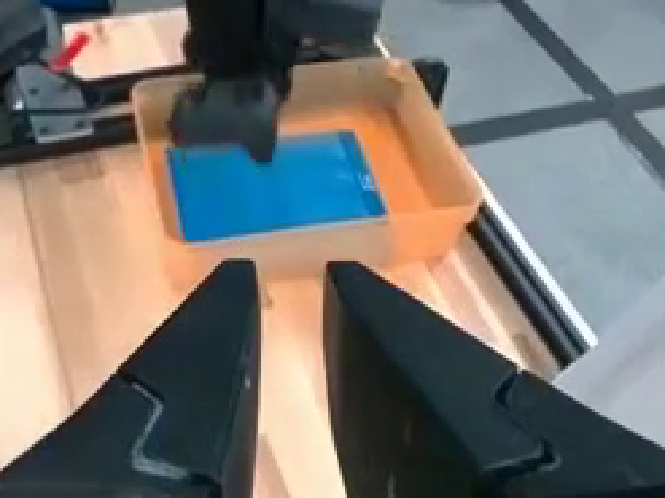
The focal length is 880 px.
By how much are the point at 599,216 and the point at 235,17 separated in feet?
5.43

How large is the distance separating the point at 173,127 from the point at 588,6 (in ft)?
7.63

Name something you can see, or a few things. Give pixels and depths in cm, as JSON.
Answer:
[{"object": "orange tray", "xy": [448, 205], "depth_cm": 73.7}]

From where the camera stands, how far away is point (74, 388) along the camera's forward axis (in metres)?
0.61

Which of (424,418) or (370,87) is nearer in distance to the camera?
(424,418)

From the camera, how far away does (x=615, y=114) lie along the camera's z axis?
7.316 ft

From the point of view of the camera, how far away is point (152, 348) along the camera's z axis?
3.14 inches

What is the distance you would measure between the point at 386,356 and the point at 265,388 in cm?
56.3

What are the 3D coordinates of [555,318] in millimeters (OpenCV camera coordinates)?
(166, 51, 698)

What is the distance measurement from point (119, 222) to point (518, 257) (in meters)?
0.32

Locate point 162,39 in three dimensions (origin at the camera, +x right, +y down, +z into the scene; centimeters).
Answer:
(-17.3, -21.4, 86.8)

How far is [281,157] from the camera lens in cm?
77.0

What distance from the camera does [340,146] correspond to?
2.594 ft

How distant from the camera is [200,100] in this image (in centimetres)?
45.3

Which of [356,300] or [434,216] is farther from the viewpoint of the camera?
[434,216]

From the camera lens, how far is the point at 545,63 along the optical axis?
2.34m

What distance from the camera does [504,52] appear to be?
92.45 inches

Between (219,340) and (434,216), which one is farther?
(434,216)
